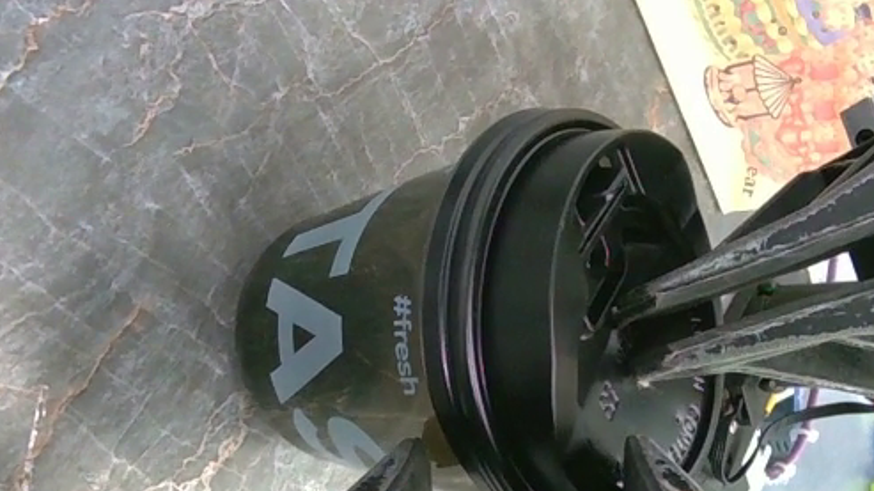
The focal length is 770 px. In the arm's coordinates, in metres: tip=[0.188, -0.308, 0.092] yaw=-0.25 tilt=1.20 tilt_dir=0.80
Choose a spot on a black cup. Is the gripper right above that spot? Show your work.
Black cup: pixel (424, 330)
Going straight down, the gripper lands at: (523, 455)
Error right in the image ≈ -0.027 m
Error up in the image ≈ 0.023 m
Image right, in the arm's axes = (cos(yaw), sin(yaw)) = (cos(-0.25), sin(-0.25)) = (0.969, -0.247)
Image up, in the arm's axes = (-sin(yaw), cos(yaw)) = (0.247, 0.969)
Move = error right × image right + error up × image up = -0.027 × (0.969, -0.247) + 0.023 × (0.247, 0.969) = (-0.020, 0.029) m
Goal = tip + move = (0.188, -0.308) + (-0.020, 0.029) = (0.168, -0.279) m
Length of the move = √((-0.020)² + 0.029²) = 0.035 m
Lined up (within 0.02 m)? 0.035 ≥ 0.02, so no
